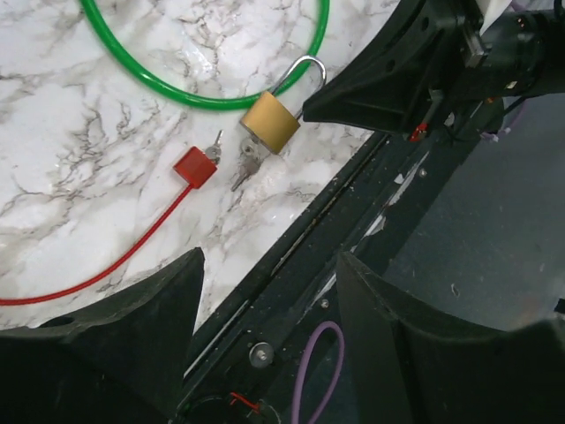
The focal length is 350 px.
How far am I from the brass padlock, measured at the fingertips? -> 25.6 cm
